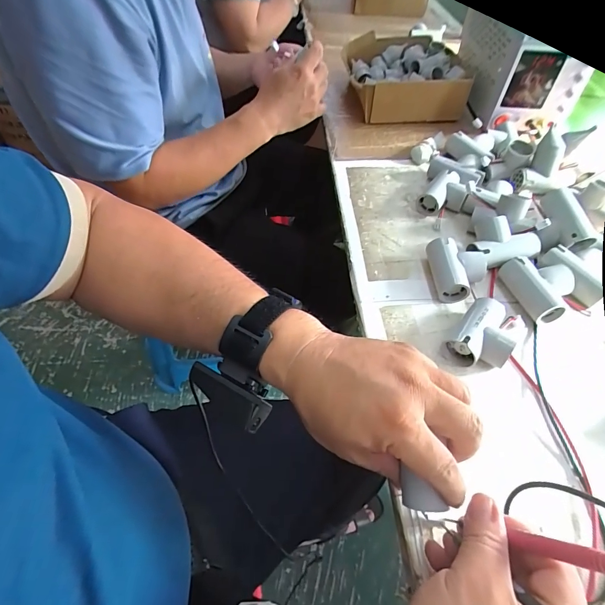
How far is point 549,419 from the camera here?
0.34m

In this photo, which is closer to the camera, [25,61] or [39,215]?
[39,215]

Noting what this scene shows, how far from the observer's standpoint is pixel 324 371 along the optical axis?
0.834 ft

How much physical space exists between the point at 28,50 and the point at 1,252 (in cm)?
34.0

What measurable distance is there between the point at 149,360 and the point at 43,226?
40.18 inches

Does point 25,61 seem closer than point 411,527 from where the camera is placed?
No

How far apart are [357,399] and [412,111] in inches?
24.30

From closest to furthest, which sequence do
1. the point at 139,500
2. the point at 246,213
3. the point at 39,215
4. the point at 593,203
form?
the point at 39,215
the point at 139,500
the point at 593,203
the point at 246,213

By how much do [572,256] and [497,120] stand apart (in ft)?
1.08

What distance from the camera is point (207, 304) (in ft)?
0.92

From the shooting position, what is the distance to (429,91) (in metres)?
0.64

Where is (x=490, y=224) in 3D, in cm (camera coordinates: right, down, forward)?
(22.3, -9.2, 43.7)

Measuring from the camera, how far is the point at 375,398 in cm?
23.2

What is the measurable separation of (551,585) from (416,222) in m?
0.41

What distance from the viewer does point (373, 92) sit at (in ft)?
2.04

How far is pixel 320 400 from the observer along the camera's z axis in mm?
245

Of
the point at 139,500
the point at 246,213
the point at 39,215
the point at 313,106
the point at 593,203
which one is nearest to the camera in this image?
the point at 39,215

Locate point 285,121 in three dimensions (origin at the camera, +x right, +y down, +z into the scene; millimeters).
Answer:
(-26, -286, 584)

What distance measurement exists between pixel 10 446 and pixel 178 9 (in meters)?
0.64

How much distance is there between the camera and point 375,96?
2.051 feet

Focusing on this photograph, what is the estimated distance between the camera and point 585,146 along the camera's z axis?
1.775 ft

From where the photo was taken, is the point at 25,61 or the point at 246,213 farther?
the point at 246,213

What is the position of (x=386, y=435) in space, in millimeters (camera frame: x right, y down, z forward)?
(51, 82, 226)
